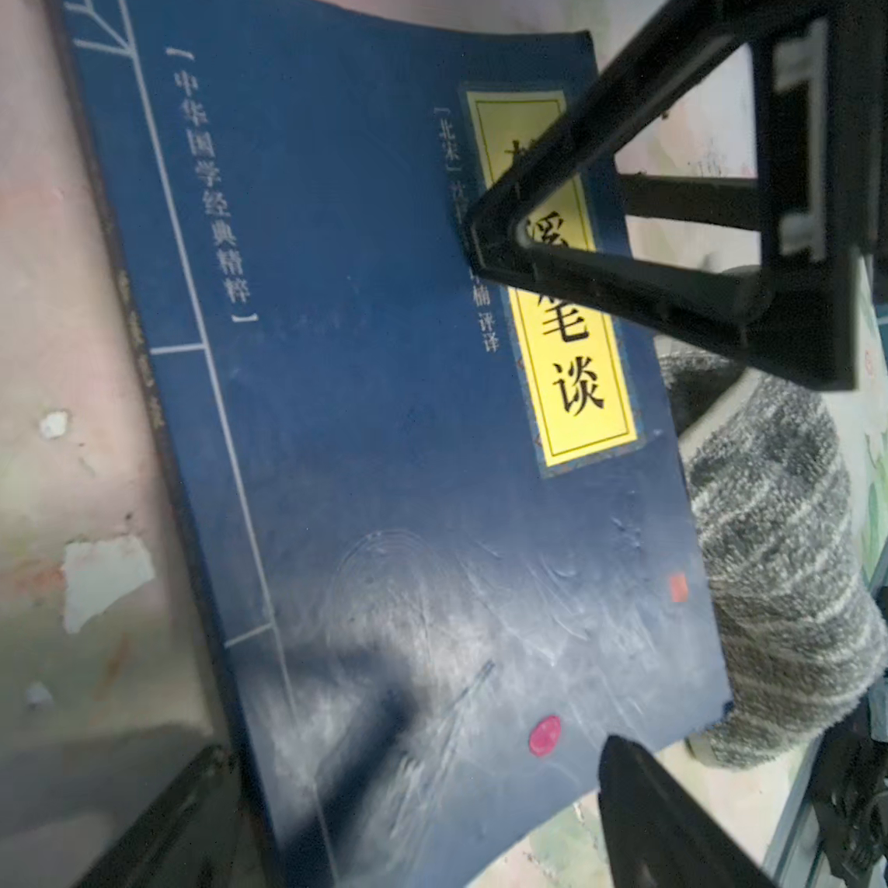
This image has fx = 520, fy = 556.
Prompt: Is the cloth at 771,538 placed to the left of the hand?
Response: no

Prompt: Using the wrist camera's axes, express the position of the cloth at 771,538 relative to the book at 417,480 as left/right, up/down and forward/back distances.
Response: right by 112 mm, down by 19 mm, forward by 49 mm

